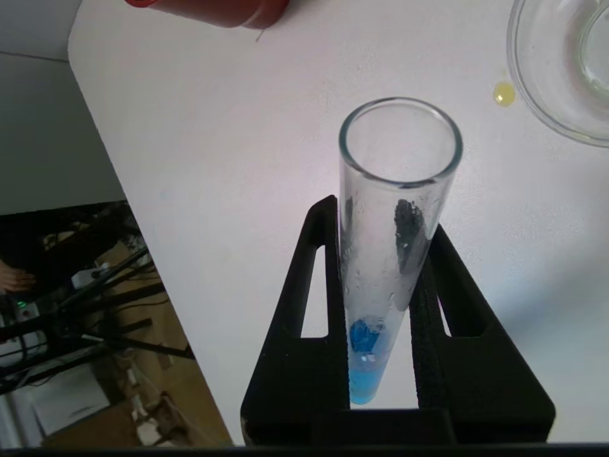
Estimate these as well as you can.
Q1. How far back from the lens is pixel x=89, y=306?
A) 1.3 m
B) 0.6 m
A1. A

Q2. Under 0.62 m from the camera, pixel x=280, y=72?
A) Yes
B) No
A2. A

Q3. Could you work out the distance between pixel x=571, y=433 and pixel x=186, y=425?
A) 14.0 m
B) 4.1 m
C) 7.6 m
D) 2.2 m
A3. D

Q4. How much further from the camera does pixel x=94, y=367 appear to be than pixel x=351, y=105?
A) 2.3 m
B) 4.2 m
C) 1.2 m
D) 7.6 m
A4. A

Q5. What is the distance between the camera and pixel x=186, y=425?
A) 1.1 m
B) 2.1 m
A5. B

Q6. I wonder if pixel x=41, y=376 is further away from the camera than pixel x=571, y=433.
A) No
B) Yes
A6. B

